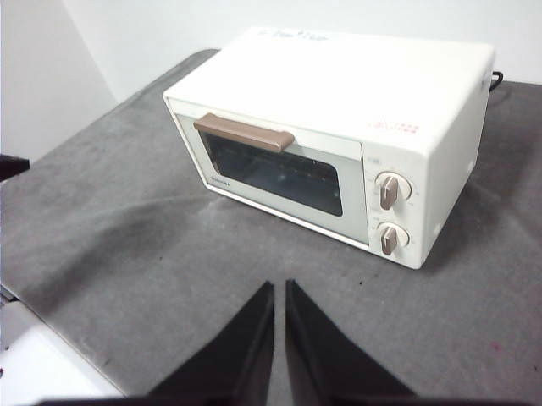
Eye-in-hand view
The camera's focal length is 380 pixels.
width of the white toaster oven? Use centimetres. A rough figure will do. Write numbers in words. twenty-seven centimetres
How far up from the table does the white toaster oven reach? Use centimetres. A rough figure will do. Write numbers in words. twenty-one centimetres
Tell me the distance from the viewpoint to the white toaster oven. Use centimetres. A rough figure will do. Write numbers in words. thirty-seven centimetres
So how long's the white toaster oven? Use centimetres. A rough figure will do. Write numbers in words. forty-three centimetres
